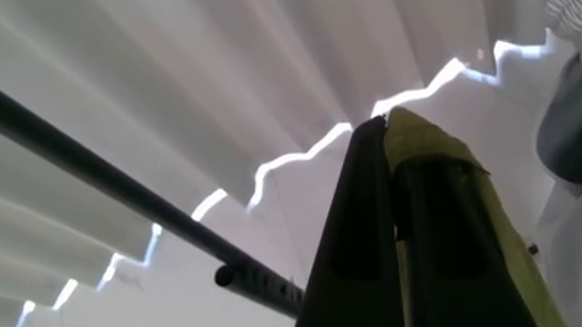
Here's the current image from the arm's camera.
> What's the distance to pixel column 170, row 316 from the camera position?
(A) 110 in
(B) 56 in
(B)
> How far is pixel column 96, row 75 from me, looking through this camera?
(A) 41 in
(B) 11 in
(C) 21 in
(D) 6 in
(A)
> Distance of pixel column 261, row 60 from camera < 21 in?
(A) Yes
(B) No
(B)
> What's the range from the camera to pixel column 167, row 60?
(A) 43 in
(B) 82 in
(A)
